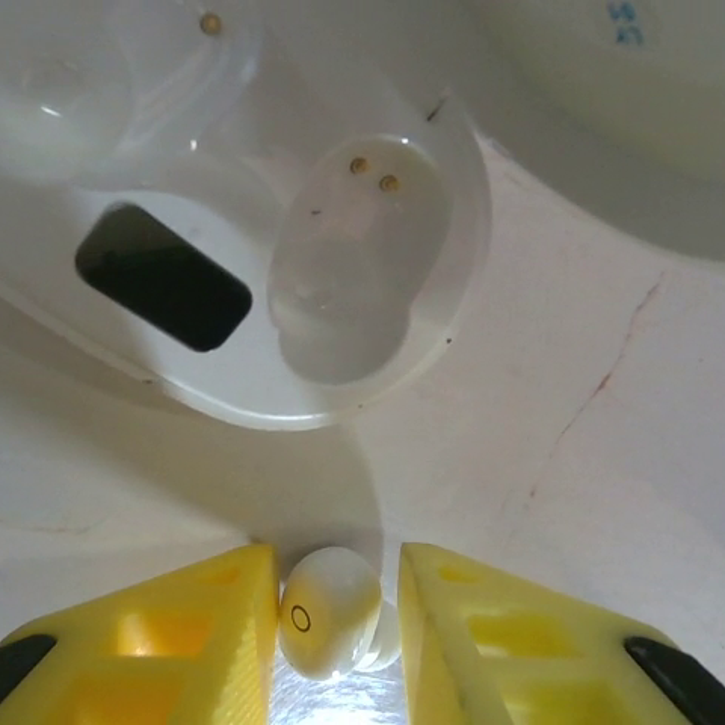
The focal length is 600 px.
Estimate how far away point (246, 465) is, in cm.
8.7
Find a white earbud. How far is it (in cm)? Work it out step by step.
Location: (337, 627)
Edges: (323, 549), (346, 673)
Span in pixels = sqrt((346 - 323)**2 + (673 - 549)**2) = 126 px
Real span ~ 1.9 cm
Depth = focal length * real span / span in pixels = 600 * 1.9 / 126 = 9.0 cm
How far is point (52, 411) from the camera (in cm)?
7.5
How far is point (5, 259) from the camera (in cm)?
5.0
